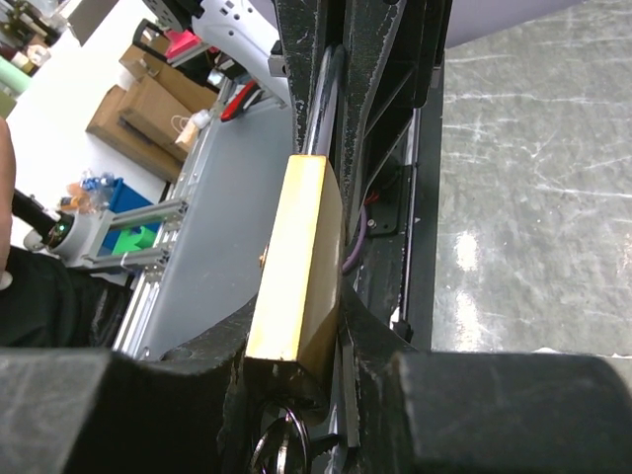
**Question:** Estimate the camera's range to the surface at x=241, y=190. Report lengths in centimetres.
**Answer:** 77.0 cm

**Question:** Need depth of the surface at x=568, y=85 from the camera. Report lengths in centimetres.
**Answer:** 50.2 cm

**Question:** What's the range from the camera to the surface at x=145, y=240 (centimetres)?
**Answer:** 86.5 cm

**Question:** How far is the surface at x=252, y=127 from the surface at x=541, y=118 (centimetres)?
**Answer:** 57.7 cm

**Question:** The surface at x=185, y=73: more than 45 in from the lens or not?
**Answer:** yes

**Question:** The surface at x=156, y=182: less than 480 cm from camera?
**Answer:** yes

